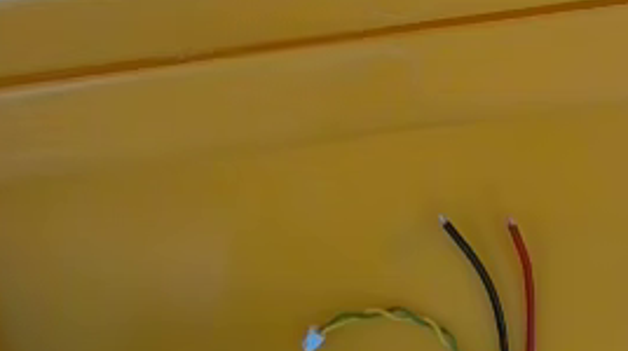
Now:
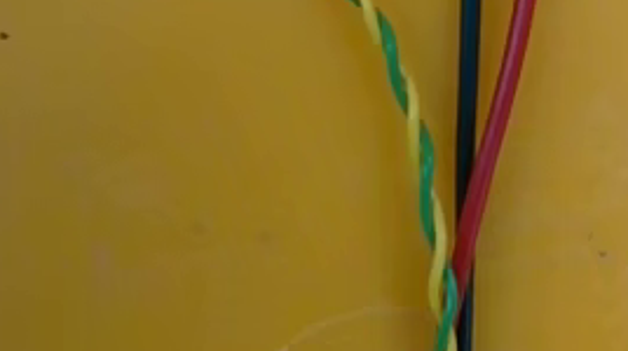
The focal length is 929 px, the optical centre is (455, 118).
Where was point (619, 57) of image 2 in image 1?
out of view
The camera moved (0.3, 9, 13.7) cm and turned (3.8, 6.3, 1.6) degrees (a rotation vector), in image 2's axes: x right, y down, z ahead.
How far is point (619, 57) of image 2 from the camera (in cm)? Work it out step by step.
Match in image 1: out of view, so can't triangulate
Estimated depth: about 8.8 cm
